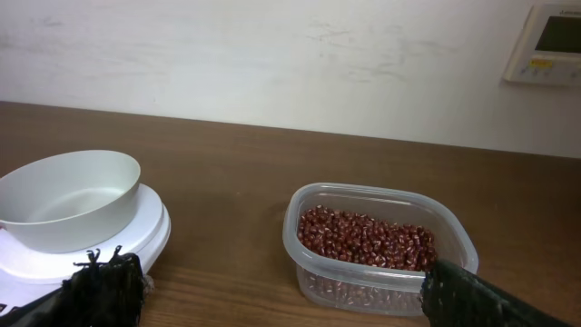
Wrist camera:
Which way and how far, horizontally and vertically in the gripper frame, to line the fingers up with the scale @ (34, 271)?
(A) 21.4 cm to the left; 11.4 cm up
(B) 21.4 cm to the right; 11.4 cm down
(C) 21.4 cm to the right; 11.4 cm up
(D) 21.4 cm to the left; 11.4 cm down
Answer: D
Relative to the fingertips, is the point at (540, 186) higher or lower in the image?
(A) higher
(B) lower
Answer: A
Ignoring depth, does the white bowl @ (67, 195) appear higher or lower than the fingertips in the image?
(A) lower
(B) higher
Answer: B
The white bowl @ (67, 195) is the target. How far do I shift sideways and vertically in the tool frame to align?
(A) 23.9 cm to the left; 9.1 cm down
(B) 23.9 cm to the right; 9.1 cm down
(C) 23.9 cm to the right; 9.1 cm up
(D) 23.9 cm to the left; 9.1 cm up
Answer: A
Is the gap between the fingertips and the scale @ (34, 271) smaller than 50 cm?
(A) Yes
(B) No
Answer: A
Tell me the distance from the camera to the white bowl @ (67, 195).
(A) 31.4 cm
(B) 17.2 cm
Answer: A
